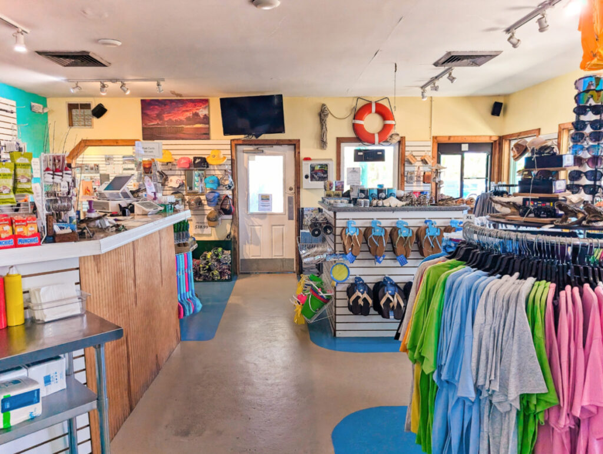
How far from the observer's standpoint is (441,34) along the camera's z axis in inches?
151

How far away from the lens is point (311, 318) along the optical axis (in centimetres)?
430

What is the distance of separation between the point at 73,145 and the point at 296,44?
4376 mm

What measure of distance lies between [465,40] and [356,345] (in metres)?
3.17

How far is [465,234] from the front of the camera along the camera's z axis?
2098mm

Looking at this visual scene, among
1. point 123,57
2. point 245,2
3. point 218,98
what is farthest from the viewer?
point 218,98

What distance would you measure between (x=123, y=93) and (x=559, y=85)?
20.0 feet

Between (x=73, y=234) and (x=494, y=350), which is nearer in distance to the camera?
(x=494, y=350)

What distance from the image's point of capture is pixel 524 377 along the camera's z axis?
4.81 ft

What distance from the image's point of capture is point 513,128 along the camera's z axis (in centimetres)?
633

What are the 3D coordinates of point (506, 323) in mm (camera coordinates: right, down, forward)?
(771, 363, 1523)

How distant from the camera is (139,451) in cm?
236

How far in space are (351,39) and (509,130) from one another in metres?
3.82

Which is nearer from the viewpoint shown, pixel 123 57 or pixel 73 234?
pixel 73 234

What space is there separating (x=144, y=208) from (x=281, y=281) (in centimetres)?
305

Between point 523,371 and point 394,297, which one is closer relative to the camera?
point 523,371

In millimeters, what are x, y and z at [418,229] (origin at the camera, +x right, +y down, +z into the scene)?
(1112, 28, 3840)

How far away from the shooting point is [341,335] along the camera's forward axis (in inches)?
158

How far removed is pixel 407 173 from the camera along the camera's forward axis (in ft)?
22.0

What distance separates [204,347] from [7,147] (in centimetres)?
242

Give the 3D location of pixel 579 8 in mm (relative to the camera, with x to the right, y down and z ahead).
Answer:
(2198, -1729, 3211)

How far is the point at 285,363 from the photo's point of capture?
346 centimetres

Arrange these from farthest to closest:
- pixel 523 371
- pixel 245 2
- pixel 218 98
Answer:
pixel 218 98 > pixel 245 2 > pixel 523 371
